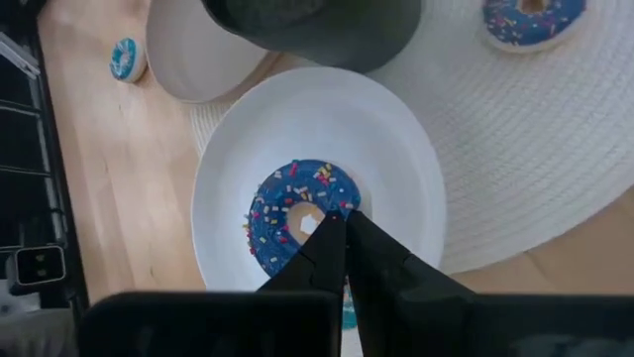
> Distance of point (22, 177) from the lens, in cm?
42.2cm
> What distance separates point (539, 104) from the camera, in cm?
17.2cm
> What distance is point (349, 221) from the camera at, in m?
0.096m
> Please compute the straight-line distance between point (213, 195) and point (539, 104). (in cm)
23.7cm
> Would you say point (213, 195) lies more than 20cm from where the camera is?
Yes
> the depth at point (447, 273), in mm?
187mm
